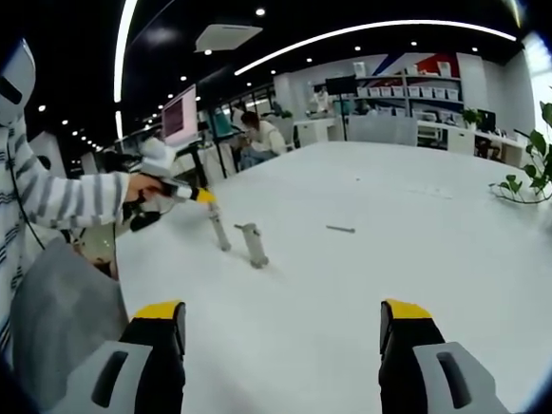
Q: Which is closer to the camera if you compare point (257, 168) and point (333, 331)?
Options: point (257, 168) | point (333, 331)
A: point (333, 331)
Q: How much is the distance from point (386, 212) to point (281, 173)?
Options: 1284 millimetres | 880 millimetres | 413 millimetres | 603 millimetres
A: 413 millimetres
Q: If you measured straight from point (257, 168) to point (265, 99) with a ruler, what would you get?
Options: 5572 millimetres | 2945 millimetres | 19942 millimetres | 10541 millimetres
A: 5572 millimetres
